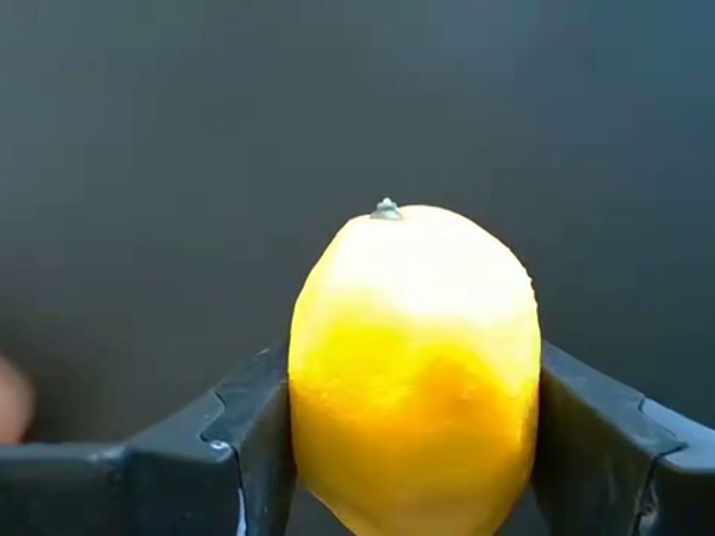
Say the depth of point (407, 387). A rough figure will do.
about 7 cm
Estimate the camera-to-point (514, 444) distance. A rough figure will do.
about 8 cm
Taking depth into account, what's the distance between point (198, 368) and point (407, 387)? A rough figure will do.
about 15 cm
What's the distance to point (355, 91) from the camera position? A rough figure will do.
about 21 cm
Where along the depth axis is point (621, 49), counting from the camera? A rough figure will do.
about 20 cm
